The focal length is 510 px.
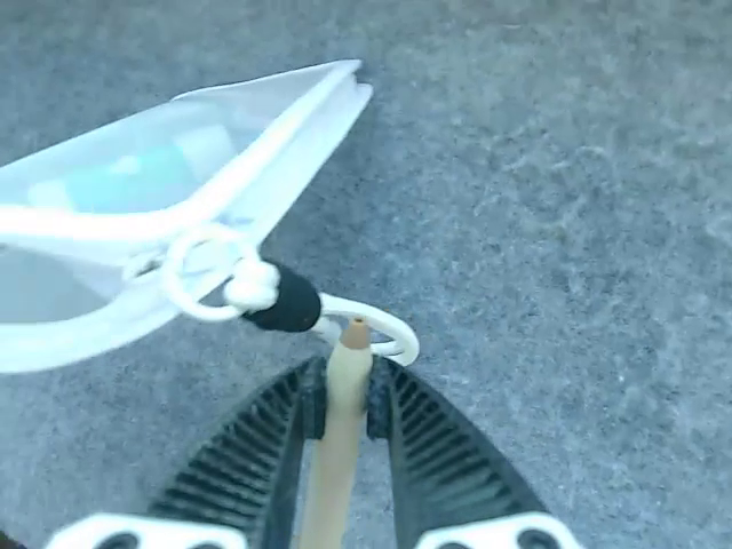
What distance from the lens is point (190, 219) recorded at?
0.145m

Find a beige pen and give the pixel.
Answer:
(340, 435)

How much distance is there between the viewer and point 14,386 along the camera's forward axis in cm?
34.2

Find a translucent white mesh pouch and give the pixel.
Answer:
[149,195]

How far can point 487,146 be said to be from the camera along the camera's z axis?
25.4 cm

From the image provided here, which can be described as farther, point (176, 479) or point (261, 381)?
point (261, 381)

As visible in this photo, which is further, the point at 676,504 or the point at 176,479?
the point at 676,504

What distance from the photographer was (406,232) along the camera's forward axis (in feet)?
0.860

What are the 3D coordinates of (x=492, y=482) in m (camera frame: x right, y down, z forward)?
(0.019, 0.035, 0.088)

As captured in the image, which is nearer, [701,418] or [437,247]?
[701,418]

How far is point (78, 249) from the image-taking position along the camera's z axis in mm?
139

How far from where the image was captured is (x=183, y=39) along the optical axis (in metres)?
0.336

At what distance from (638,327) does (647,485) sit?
6.4 centimetres

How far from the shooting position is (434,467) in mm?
93

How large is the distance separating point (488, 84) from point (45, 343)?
0.721 ft

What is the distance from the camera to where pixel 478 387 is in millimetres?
239

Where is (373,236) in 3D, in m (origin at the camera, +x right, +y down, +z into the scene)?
(-0.003, -0.020, 0.268)

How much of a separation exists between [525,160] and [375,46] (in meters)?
0.108

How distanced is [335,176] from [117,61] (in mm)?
195
